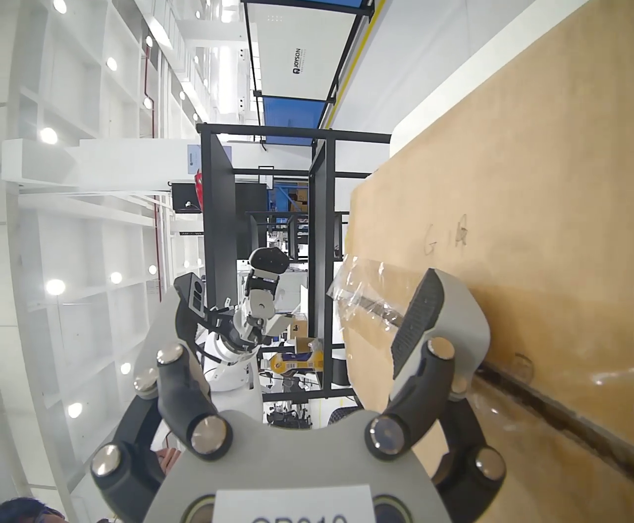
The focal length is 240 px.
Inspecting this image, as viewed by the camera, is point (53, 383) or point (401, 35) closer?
point (401, 35)

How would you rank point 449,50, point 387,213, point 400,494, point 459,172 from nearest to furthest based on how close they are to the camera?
1. point 400,494
2. point 459,172
3. point 387,213
4. point 449,50

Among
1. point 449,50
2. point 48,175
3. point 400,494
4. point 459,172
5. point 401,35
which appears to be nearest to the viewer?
point 400,494

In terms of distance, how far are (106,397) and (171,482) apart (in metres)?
5.109

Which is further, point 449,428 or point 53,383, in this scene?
point 53,383

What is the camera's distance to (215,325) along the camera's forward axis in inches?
14.61

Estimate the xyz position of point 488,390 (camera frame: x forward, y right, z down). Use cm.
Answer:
(9.4, 7.1, 5.2)

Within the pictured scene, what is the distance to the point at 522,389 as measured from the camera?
0.080 metres

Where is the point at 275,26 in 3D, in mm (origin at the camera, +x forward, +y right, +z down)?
(2117, -339, -2208)

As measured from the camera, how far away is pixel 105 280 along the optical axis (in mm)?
3621

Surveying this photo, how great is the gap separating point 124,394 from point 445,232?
5323 mm

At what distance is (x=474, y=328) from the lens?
7.5 centimetres

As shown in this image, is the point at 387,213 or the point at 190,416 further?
the point at 387,213

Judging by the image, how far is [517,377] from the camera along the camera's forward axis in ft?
0.268

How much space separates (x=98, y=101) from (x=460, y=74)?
4750 mm

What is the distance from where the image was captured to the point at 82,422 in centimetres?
310.4

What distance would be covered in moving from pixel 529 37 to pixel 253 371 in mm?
581

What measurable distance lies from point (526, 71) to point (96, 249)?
15.672ft

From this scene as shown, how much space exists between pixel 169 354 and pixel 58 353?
4.352 metres

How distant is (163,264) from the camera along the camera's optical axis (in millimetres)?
4524

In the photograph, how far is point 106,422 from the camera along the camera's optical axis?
3506mm

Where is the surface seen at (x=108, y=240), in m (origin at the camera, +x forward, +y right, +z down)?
(3.652, -3.156, -0.324)

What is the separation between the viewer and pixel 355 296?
23.2 centimetres
